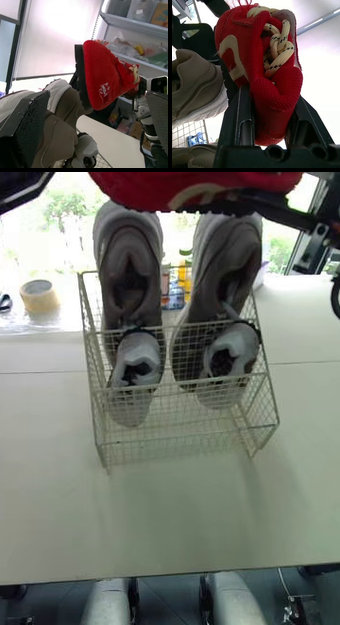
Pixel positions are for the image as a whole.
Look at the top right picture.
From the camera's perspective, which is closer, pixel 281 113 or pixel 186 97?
pixel 281 113

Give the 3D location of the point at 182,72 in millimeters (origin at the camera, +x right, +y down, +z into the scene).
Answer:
(-90, -15, 164)

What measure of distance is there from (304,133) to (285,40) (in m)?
0.05

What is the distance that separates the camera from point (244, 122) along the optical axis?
0.06 m

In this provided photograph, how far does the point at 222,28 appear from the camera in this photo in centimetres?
11.2

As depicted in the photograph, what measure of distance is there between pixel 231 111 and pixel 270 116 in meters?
0.02

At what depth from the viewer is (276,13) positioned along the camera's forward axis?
0.09 metres

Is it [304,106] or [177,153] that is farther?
[177,153]

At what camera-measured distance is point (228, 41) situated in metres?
0.10

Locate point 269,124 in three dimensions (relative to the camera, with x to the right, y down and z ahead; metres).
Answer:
(0.006, 0.020, 0.067)

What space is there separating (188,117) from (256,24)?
17.6 cm

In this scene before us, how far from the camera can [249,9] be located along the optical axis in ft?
0.34

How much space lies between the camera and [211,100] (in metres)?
0.19

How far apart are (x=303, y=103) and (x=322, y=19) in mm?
1087

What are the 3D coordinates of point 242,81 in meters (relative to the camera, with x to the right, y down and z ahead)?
(-0.009, -0.002, 0.091)

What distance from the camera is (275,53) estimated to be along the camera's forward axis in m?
0.07

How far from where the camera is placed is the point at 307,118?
6.3 cm

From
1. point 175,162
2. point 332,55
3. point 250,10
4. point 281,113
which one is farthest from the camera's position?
point 332,55

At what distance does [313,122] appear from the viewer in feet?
0.20

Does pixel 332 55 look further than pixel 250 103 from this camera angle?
Yes

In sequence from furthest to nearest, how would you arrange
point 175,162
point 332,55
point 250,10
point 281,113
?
1. point 332,55
2. point 175,162
3. point 250,10
4. point 281,113

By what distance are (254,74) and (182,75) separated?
132 mm
